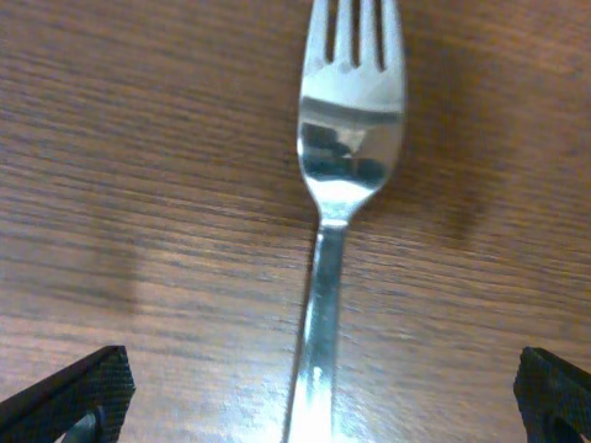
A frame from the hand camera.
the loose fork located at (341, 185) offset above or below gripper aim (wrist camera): Up: 3.7 cm
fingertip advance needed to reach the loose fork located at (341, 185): 2.3 cm
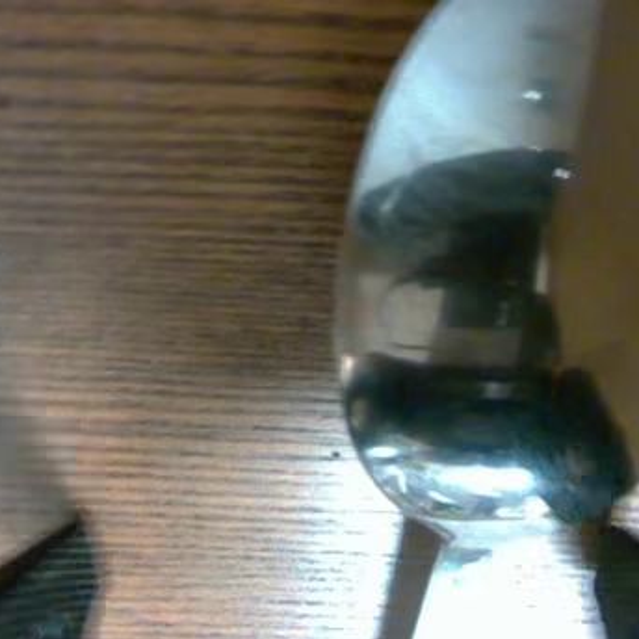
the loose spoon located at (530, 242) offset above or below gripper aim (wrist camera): Up: 5.2 cm
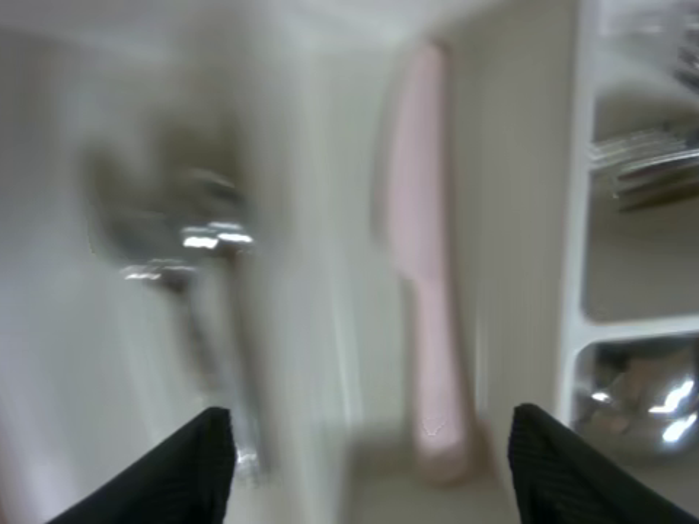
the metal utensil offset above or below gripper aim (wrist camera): Up: 0.5 cm
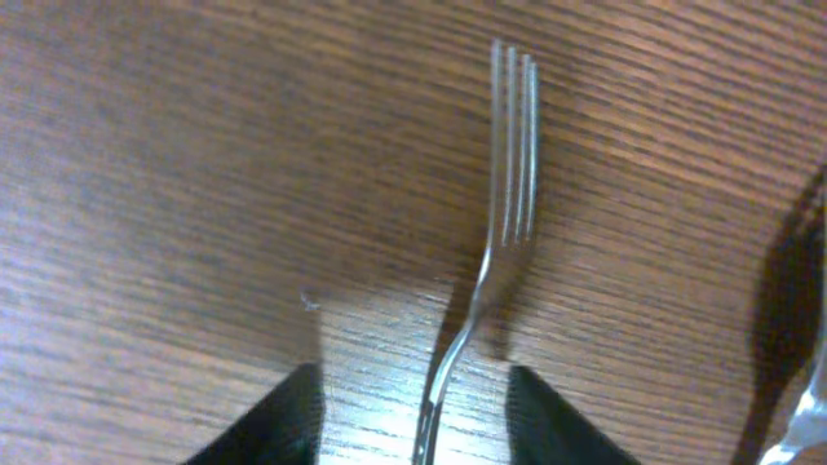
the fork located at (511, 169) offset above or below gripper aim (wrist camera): Up: 4.4 cm
